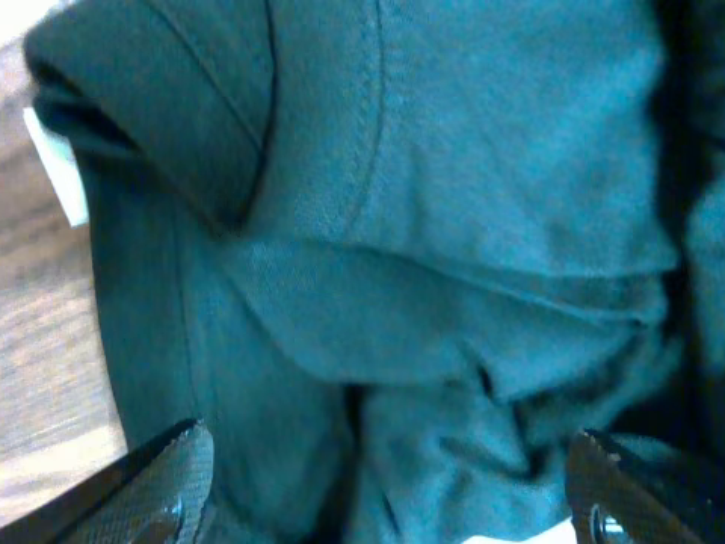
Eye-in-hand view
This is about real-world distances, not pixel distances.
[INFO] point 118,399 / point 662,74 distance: 17 cm
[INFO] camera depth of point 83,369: 13 cm
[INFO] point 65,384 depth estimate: 13 cm
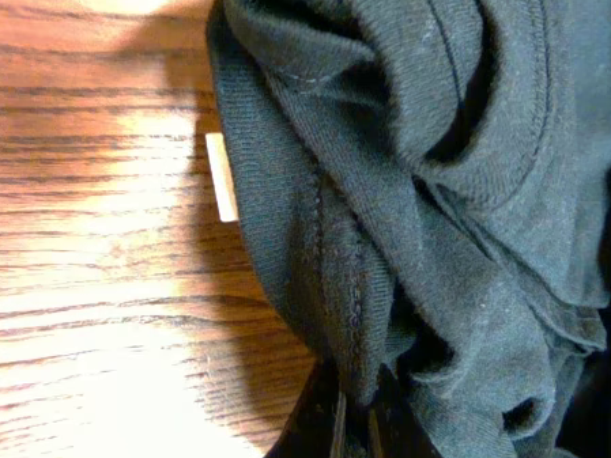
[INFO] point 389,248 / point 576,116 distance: 11 cm
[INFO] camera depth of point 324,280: 10 cm
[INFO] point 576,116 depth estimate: 16 cm
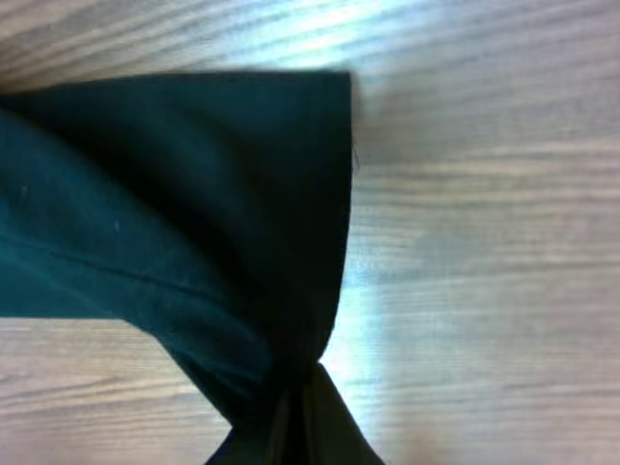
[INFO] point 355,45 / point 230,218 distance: 12 cm
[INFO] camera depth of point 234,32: 23 cm
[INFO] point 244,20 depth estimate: 22 cm
